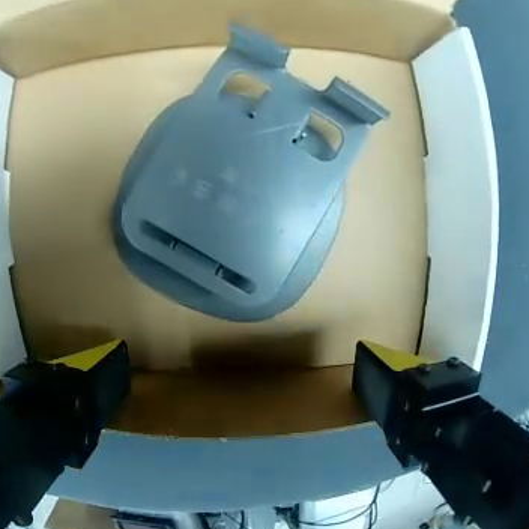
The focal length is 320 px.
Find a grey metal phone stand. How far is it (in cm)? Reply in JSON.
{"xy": [227, 206], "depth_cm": 10.3}
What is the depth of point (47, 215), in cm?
12.0
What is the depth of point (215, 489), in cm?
13.5
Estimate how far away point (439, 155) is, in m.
0.12
